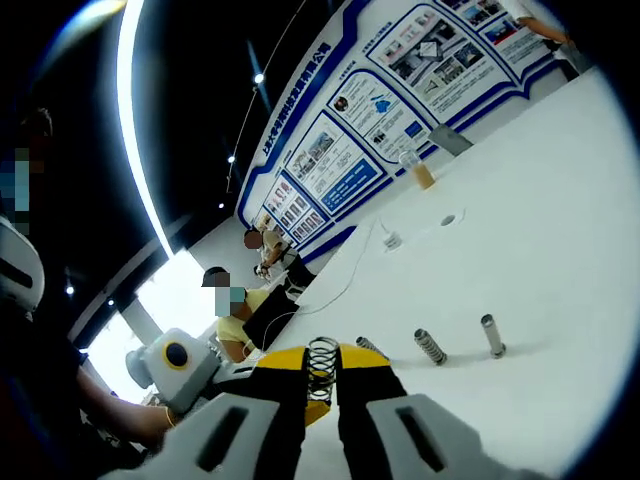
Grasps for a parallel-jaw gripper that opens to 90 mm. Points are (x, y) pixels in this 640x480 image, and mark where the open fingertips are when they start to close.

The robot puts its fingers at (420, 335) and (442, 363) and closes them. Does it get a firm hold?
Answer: Yes

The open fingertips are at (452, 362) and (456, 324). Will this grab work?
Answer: No

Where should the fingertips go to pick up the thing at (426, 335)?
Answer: [[418, 359], [444, 336]]

